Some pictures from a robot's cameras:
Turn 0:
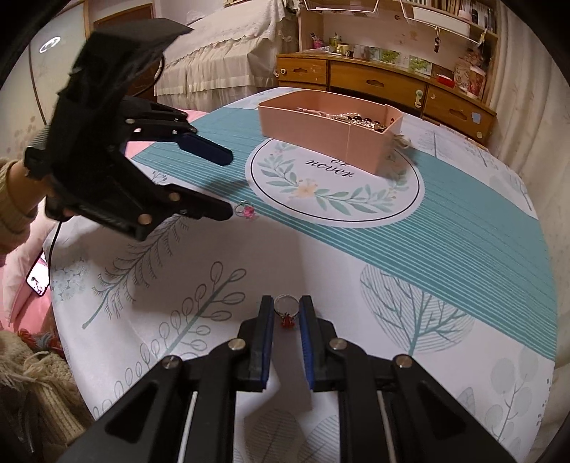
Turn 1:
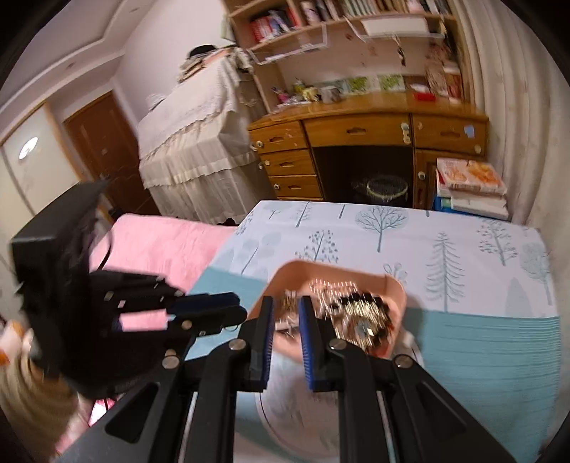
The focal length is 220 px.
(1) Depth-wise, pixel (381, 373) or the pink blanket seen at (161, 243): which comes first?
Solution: pixel (381, 373)
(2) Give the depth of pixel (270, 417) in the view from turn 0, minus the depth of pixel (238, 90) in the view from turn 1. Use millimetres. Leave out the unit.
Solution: -932
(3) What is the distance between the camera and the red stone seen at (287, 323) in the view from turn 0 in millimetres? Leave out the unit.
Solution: 123
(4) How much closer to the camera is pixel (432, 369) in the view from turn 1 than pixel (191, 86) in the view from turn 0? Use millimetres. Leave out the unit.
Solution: 1086
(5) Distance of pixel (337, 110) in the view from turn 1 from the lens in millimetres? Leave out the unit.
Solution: 797
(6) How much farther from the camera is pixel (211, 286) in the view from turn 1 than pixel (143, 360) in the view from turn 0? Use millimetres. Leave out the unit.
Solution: 284
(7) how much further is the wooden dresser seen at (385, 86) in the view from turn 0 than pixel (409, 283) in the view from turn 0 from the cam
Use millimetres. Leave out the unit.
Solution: 598
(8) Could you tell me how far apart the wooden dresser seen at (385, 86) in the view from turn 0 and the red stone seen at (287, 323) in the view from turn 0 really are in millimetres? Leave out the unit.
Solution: 1096
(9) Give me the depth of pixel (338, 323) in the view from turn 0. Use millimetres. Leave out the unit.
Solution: 122
